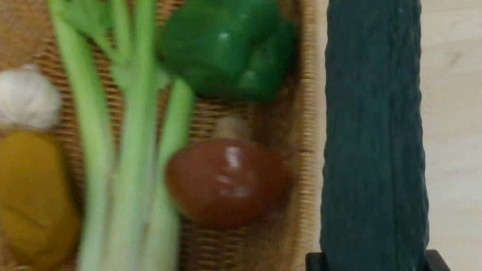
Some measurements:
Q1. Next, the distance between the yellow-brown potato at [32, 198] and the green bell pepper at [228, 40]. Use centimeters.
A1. 15.4

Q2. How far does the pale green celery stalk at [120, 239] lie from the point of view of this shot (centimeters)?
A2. 36.2

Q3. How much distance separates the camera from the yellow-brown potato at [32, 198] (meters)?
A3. 0.356

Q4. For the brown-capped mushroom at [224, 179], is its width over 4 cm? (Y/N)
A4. Y

